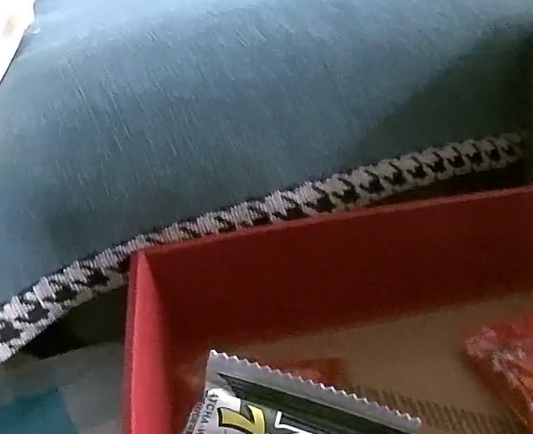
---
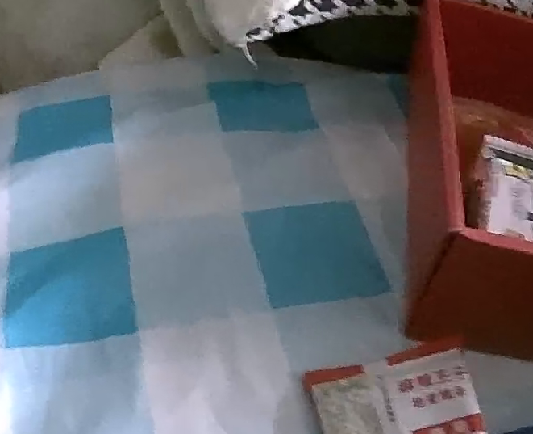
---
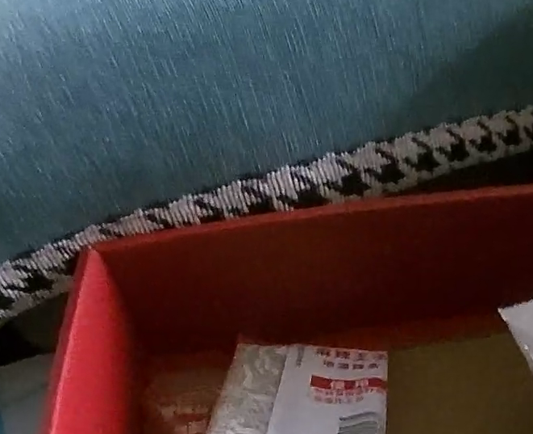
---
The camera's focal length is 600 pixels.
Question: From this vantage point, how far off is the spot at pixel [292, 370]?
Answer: It's roughly 21 centimetres from the lens.

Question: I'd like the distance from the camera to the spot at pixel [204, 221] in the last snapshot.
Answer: The spot at pixel [204, 221] in the last snapshot sits about 22 centimetres away.

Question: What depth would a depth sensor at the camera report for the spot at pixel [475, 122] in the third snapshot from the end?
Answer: It's roughly 37 centimetres from the lens.

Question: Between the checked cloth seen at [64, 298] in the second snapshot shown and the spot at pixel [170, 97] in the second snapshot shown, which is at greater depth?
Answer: The spot at pixel [170, 97] in the second snapshot shown is deeper.

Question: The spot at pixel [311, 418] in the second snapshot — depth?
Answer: Around 22 centimetres.

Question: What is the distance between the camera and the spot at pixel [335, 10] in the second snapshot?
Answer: Roughly 32 centimetres from the viewpoint.

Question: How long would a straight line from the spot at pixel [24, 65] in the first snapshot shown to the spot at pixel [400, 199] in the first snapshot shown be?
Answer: Just about 24 centimetres.

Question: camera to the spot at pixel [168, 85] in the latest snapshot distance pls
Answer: Looks like 20 centimetres.

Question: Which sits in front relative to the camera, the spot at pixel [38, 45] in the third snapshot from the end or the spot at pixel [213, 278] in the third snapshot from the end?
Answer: The spot at pixel [213, 278] in the third snapshot from the end sits closer.

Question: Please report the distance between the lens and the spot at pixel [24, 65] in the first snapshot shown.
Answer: Its depth is about 34 centimetres.

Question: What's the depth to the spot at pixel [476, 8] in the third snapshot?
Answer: 23 centimetres or so.

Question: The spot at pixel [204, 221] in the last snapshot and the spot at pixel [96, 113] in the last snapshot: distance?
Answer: Roughly 6 centimetres.

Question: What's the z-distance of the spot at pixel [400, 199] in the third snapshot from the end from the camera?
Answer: Roughly 35 centimetres.

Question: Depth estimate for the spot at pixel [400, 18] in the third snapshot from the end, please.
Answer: Looks like 34 centimetres.

